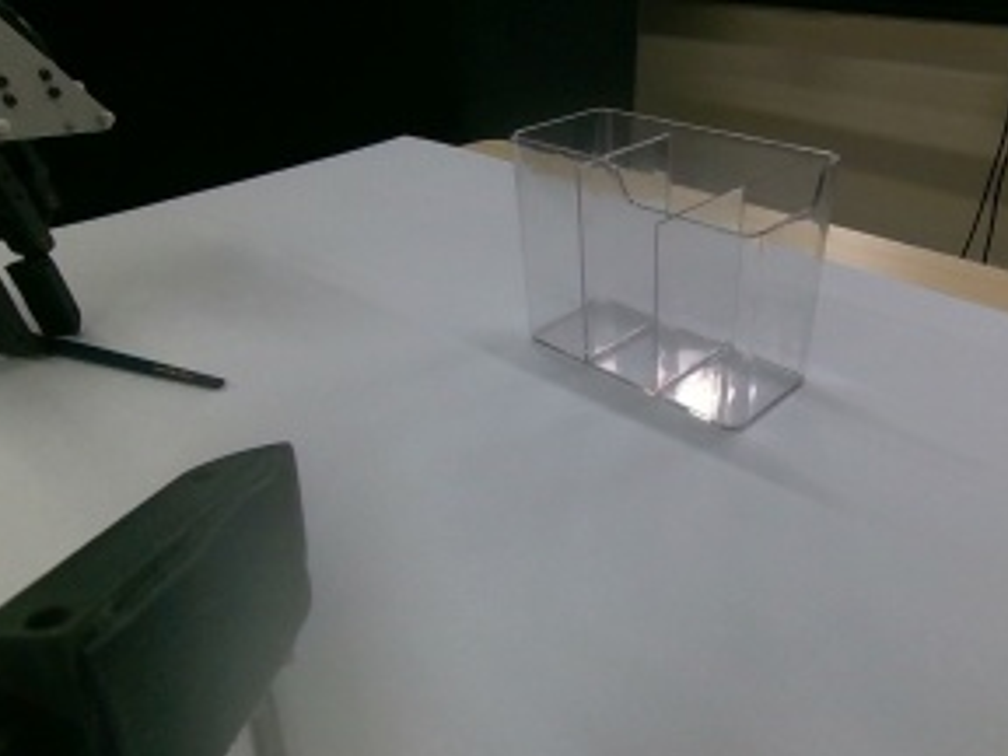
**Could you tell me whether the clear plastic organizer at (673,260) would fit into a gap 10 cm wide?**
Nope

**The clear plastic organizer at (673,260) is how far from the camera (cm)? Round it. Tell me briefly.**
About 29 cm from the camera.

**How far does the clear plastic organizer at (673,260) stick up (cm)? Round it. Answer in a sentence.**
I'd say 10 cm.

